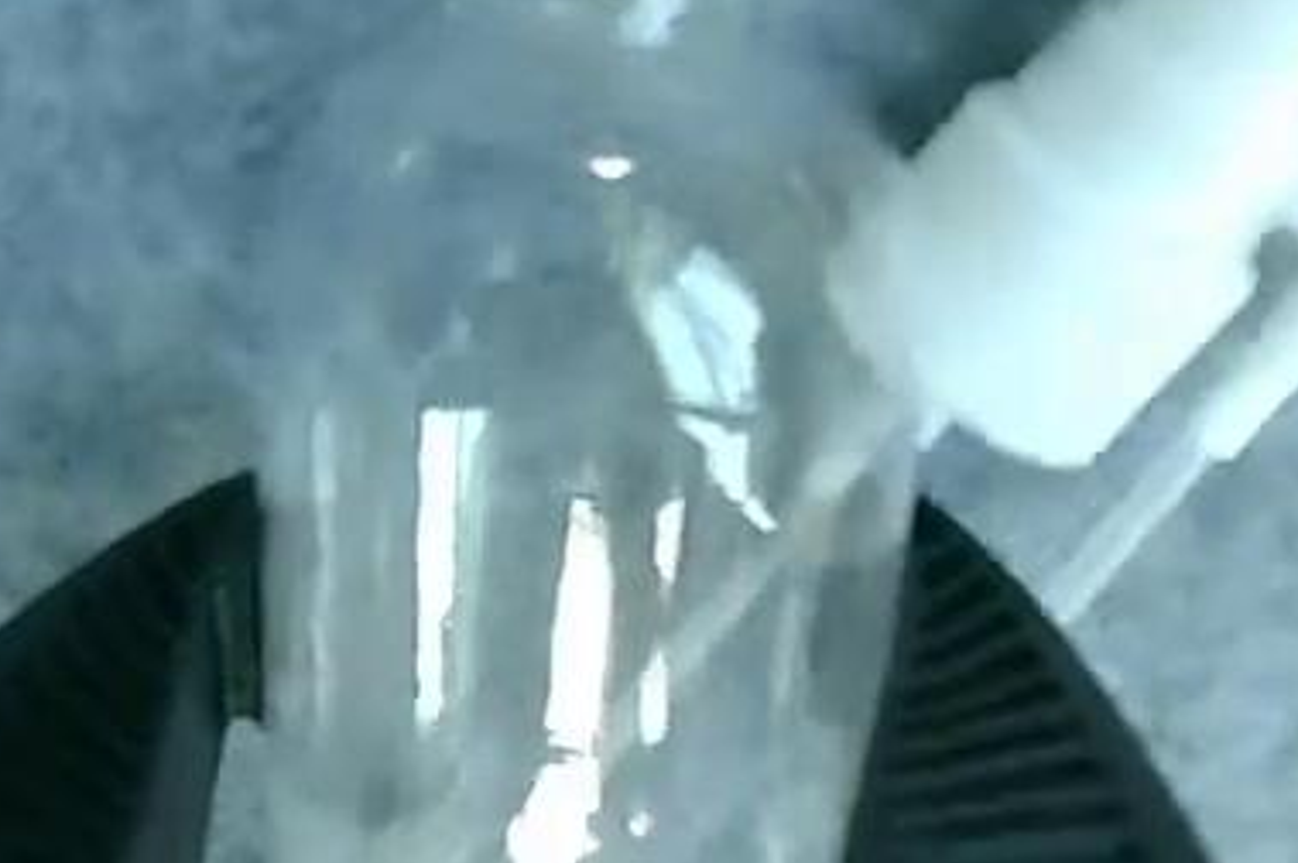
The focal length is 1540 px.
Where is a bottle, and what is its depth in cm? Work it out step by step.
Pixel: (583, 457)
Edge pixels: (265, 400), (892, 400)
Apparent span = 892 - 265 = 627 px
True span ~ 4.5 cm
Depth = focal length * true span / apparent span = 1540 * 4.5 / 627 = 11.1 cm
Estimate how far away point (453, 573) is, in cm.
11.1
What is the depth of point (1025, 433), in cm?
10.7
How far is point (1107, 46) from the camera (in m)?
0.10
